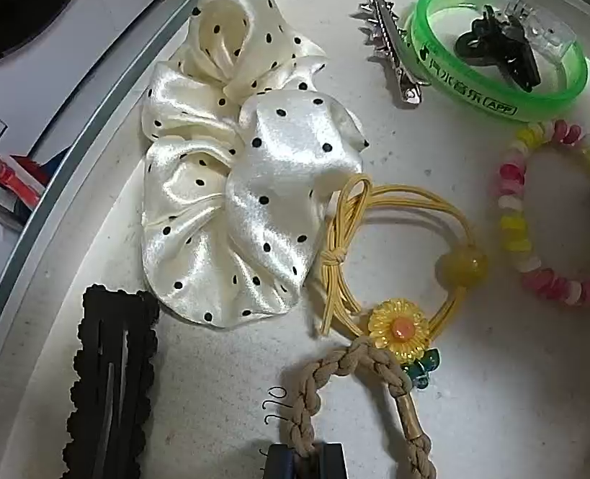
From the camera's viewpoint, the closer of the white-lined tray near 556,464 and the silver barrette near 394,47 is the white-lined tray.
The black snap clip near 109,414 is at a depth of 12.1 cm.
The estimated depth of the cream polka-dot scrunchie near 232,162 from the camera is 11.7 cm.
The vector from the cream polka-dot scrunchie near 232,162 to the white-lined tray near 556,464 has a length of 13.6 cm.
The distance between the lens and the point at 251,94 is 12.6 cm.
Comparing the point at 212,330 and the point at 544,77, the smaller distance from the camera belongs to the point at 212,330.
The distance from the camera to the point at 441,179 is 14.6 cm.
